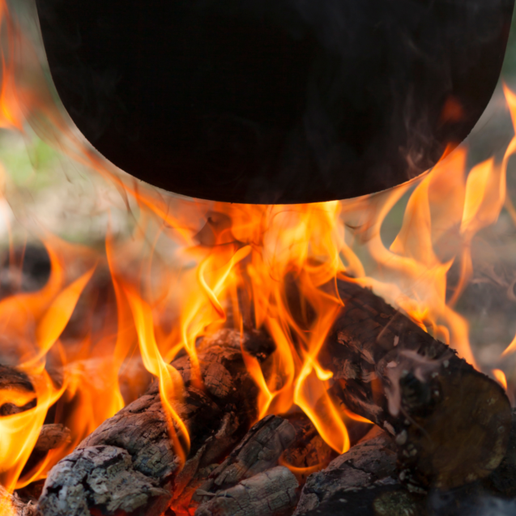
Quick one: depth of the split log near (417, 393)? Roughly 453 mm.
